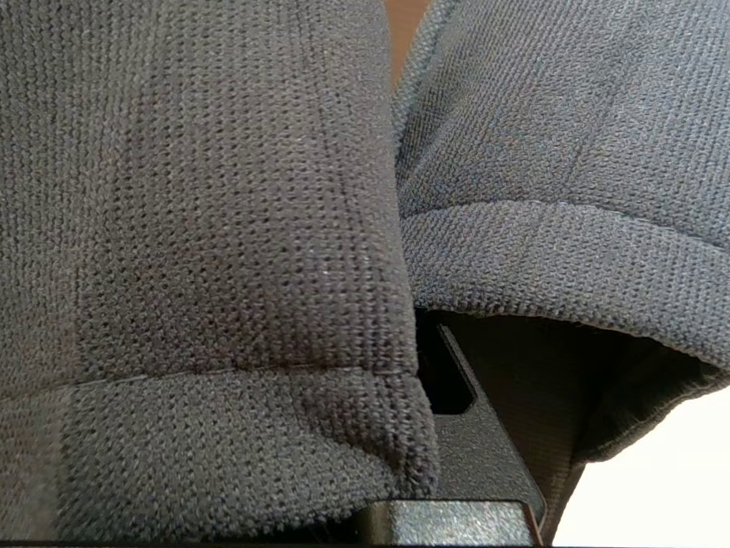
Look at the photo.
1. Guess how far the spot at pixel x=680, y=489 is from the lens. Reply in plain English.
0.806 metres from the camera.
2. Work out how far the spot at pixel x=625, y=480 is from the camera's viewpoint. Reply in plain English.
It's about 0.807 metres away.
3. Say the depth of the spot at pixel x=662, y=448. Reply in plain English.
I'd estimate 0.854 metres.
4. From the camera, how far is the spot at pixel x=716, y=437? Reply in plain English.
Around 0.879 metres.
